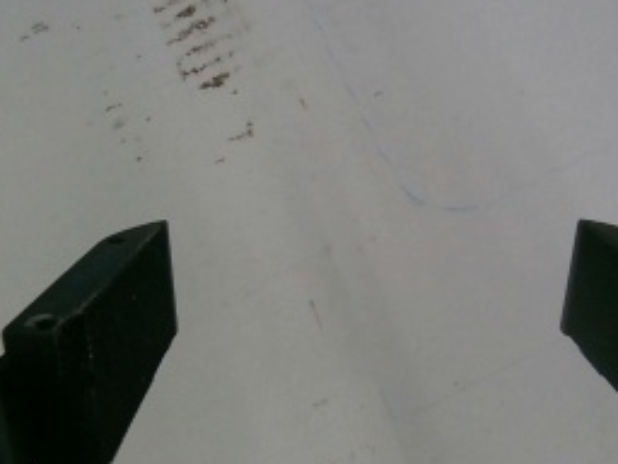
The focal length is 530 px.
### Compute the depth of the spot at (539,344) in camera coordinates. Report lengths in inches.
9.5 inches

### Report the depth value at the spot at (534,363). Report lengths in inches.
9.4 inches

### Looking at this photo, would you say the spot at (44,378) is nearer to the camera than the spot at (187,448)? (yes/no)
yes

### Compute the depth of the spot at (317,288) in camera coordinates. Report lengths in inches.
9.8 inches

